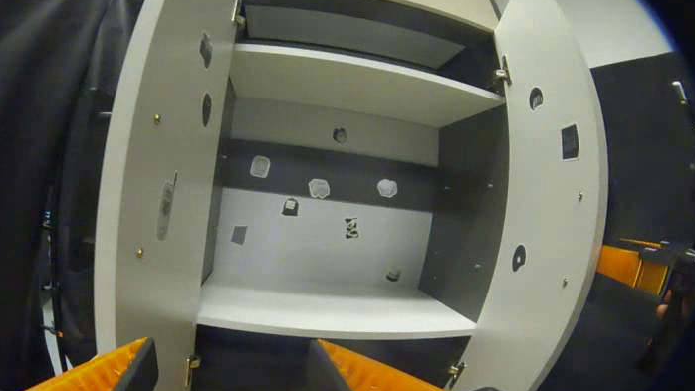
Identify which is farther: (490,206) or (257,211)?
(257,211)

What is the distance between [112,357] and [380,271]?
66.7 centimetres

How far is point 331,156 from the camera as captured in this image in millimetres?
688

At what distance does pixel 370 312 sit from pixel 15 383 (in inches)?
33.09

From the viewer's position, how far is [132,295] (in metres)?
0.147

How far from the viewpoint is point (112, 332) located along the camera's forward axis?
0.402 ft

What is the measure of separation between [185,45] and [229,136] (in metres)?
0.447

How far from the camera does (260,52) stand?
0.418 metres

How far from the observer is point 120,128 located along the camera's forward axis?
0.418 feet

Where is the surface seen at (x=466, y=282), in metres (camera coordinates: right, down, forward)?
(0.231, 0.171, 0.544)

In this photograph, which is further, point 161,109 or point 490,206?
point 490,206

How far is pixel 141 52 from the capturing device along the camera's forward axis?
132 mm

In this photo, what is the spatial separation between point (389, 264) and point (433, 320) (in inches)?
10.16

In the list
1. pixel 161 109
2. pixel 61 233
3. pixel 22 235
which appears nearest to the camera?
pixel 161 109

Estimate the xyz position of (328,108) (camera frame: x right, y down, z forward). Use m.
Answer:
(-0.034, -0.218, 0.689)

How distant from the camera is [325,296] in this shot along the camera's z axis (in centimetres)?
56.3

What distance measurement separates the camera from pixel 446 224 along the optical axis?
2.215 ft

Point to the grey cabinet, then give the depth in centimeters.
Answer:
(337, 311), 47.7 centimeters
